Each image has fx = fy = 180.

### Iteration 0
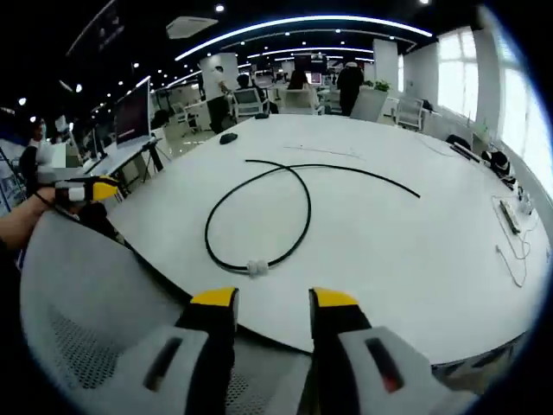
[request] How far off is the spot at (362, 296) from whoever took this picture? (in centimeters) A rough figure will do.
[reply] Close to 20 cm.

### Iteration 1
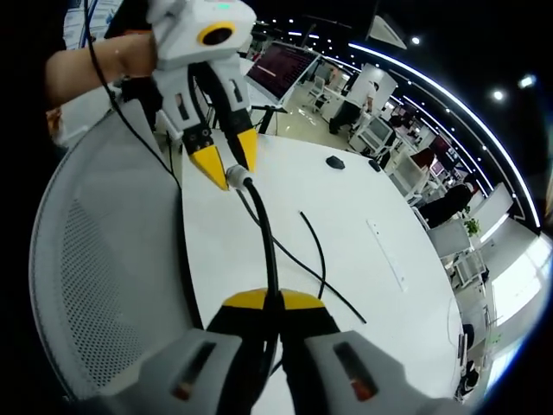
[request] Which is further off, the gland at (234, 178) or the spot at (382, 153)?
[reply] The spot at (382, 153) sits farther back.
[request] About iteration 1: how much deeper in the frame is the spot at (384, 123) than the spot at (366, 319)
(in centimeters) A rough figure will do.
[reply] That's about 181 cm.
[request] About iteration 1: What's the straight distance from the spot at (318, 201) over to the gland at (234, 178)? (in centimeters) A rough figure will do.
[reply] Approximately 42 cm.
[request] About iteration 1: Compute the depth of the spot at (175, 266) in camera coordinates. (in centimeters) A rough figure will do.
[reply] Around 28 cm.
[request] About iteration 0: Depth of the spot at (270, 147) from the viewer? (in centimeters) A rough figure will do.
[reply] 45 cm.
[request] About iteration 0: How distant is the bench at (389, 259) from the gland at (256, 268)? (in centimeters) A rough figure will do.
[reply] It's about 20 cm.
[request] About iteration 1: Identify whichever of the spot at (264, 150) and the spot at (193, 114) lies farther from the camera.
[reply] The more distant is the spot at (264, 150).
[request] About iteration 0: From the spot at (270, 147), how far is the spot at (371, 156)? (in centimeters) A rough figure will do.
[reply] Estimated: 26 cm.
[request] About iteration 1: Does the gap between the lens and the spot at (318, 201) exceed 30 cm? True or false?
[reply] true
